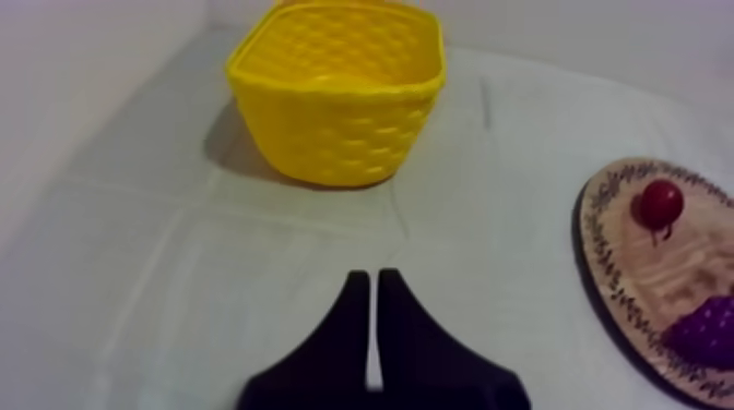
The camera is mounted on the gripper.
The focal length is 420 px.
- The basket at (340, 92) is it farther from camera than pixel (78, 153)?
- no
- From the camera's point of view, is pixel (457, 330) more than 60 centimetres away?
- no
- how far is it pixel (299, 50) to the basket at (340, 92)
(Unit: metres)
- approximately 0.228 metres
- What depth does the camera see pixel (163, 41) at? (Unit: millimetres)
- approximately 580 millimetres
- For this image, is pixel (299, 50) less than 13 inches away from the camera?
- no
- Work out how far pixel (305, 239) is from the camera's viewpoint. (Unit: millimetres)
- approximately 368 millimetres
